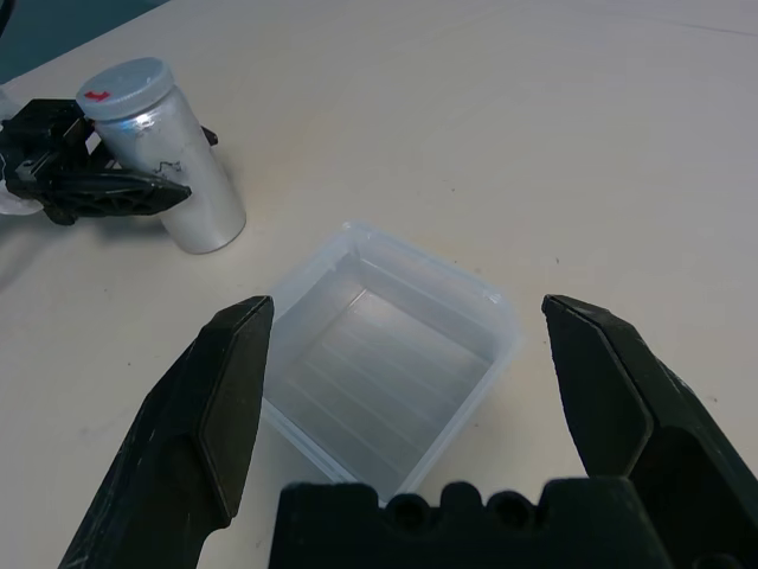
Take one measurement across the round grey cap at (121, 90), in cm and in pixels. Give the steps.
Real size: about 4.9 cm
Opposite edges: (81, 107), (169, 72)
Apparent size = sqrt((169 - 81)^2 + (107 - 72)^2) = 95 px
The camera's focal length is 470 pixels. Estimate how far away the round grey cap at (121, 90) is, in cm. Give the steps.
Depth = focal length * real size / apparent size = 470 * 4.9 / 95 = 24.2 cm
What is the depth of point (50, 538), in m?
0.208
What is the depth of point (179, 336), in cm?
27.4
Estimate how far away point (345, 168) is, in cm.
35.3
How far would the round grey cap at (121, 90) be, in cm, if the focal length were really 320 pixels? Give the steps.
Depth = focal length * real size / apparent size = 320 * 4.9 / 95 = 16.5 cm
